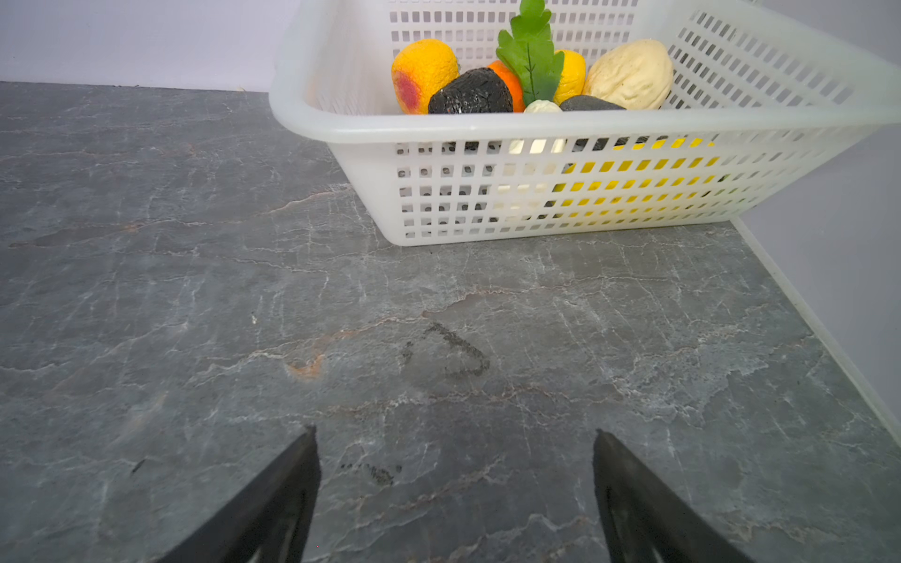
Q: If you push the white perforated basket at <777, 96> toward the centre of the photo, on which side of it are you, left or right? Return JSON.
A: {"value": "right"}
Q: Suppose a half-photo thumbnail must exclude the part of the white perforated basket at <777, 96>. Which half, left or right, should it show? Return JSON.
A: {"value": "left"}
